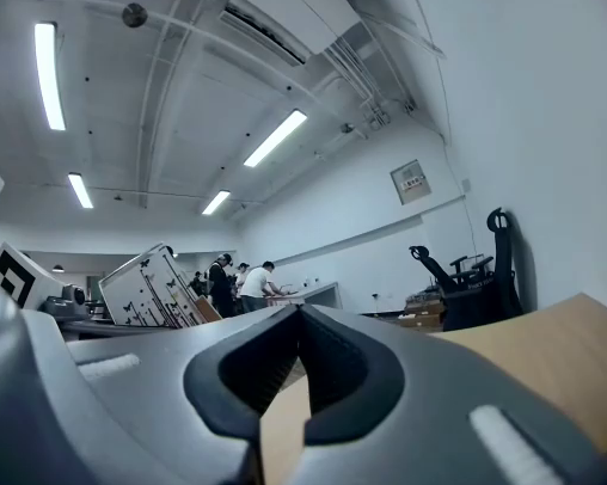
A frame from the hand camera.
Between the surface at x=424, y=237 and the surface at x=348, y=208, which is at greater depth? the surface at x=348, y=208
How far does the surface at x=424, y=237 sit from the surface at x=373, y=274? approx. 0.99 m
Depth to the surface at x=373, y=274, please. approx. 2.85 m
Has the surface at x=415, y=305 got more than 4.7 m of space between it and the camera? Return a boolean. false
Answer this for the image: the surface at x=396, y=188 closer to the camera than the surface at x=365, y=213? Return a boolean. true
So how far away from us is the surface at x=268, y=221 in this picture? approx. 4.49 m
